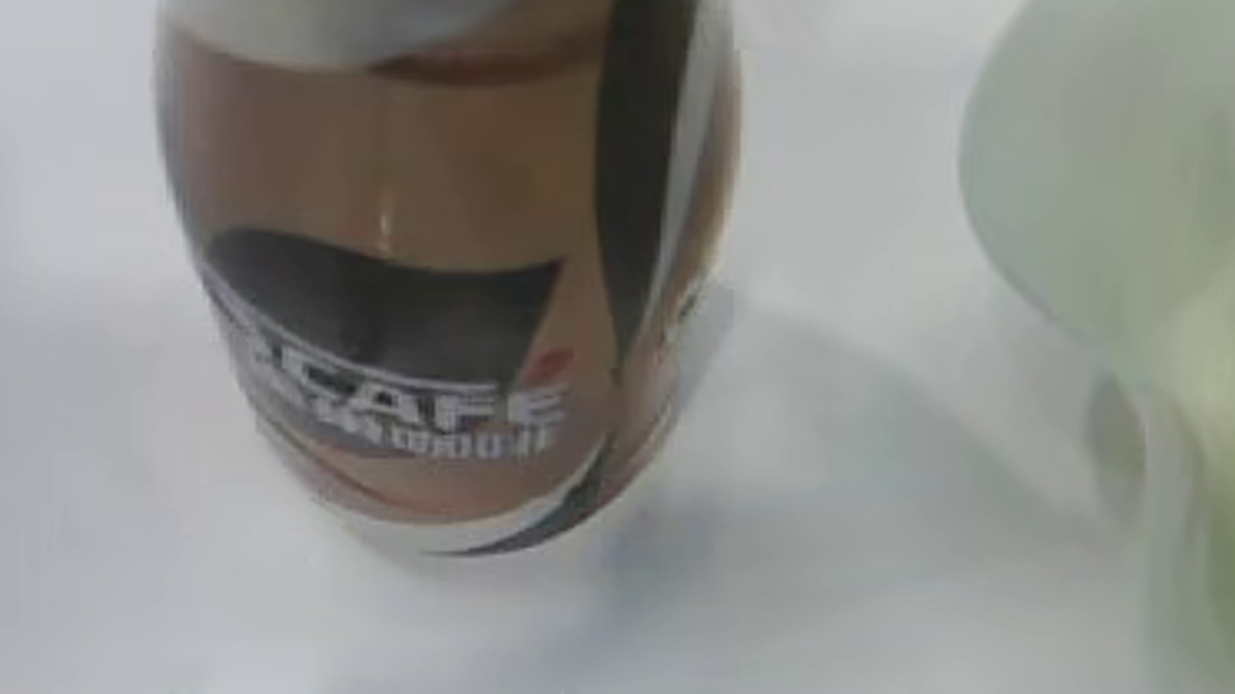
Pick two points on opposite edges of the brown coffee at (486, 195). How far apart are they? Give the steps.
Physical span ≈ 5.2 cm
Edge pixels: (177, 195), (725, 195)
Apparent span = 725 − 177 = 548 px
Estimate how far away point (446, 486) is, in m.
0.19
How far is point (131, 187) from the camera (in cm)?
23.6
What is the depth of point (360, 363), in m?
0.16
